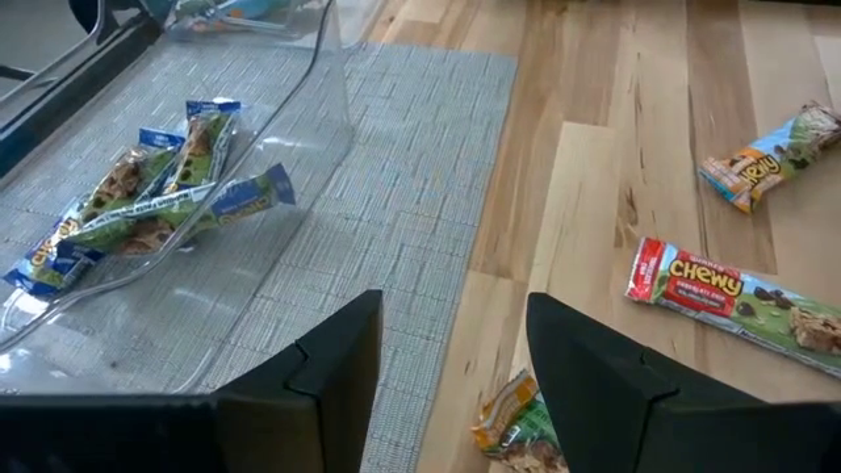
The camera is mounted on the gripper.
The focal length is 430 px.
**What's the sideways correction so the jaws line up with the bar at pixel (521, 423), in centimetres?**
3.4 cm to the right

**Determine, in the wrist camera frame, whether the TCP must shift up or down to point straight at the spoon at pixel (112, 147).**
I don't see the spoon anywhere in the frame.

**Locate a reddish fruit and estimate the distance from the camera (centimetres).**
I can't answer that: there isn't a reddish fruit in the photo.

